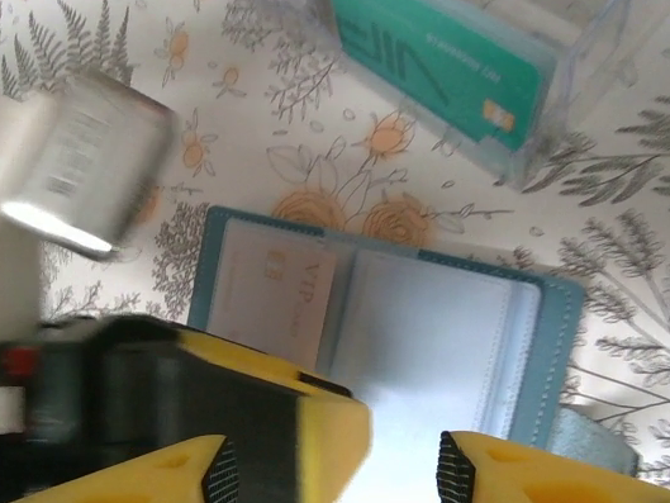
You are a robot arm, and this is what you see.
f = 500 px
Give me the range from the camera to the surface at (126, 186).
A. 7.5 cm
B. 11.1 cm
B
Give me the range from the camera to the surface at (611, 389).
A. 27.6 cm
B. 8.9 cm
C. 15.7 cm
C
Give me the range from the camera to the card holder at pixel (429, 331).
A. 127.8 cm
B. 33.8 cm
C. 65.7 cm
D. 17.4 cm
D
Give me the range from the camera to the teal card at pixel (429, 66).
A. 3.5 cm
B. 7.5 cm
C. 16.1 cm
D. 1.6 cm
C
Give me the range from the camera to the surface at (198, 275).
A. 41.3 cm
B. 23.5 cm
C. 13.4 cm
B
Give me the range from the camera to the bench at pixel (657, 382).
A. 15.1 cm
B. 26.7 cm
A
